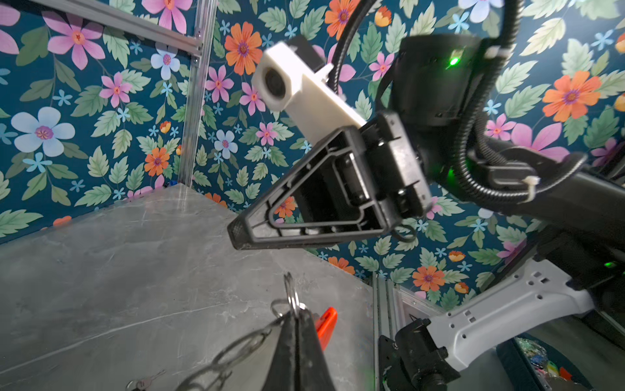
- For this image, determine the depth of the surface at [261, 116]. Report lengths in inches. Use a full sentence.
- Looking through the camera, the surface at [261, 116] is about 25.9 inches away.
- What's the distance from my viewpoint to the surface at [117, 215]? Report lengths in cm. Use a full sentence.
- In camera coordinates, the surface at [117, 215] has a depth of 53.9 centimeters.
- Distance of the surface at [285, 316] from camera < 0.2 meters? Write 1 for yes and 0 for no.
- 1
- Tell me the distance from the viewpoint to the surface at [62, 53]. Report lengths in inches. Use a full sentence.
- The distance between the lens and the surface at [62, 53] is 15.3 inches.
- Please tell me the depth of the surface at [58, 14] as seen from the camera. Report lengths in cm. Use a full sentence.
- Measured from the camera, the surface at [58, 14] is 36.6 centimeters away.
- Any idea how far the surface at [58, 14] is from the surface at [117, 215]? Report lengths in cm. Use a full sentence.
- The surface at [58, 14] and the surface at [117, 215] are 37.6 centimeters apart.
